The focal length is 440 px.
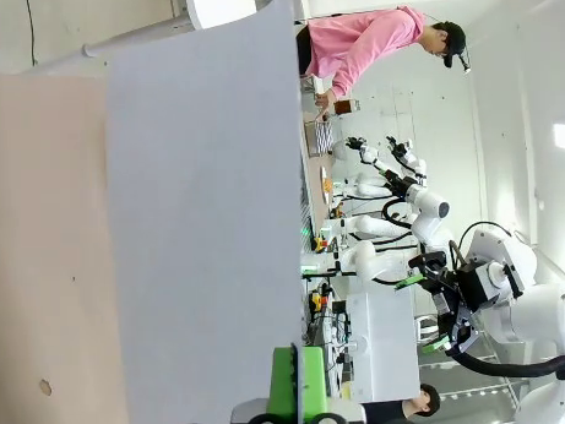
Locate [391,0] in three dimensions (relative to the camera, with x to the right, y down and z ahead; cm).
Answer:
(94.5, -183.5, 347.0)

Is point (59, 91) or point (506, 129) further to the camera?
point (506, 129)

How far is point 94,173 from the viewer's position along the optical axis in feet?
1.320

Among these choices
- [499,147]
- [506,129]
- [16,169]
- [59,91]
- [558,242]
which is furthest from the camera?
[499,147]

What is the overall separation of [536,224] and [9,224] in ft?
14.154

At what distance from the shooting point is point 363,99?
5287 mm

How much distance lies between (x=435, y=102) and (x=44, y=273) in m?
5.442

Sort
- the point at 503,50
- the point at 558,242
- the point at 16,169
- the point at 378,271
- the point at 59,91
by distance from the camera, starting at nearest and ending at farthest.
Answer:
the point at 16,169 < the point at 59,91 < the point at 378,271 < the point at 558,242 < the point at 503,50

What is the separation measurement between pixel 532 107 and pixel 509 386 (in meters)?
2.928

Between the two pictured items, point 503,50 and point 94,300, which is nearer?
point 94,300

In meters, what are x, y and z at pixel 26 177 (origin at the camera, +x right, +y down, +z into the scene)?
(-0.200, -0.029, 0.306)

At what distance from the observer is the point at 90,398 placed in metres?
0.340

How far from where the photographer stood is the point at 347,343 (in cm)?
241.5

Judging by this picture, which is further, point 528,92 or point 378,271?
point 528,92

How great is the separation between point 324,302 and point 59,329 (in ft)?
7.712

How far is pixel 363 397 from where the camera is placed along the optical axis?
223.2 cm

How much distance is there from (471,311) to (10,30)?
1659 millimetres

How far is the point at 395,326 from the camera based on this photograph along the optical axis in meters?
2.337

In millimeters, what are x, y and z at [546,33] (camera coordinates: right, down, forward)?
(2018, -1386, 2794)

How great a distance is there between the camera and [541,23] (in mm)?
2815

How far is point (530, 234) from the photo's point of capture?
3.912 meters

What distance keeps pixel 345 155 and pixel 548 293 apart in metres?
4.283

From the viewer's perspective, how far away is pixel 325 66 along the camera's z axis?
2.390 metres
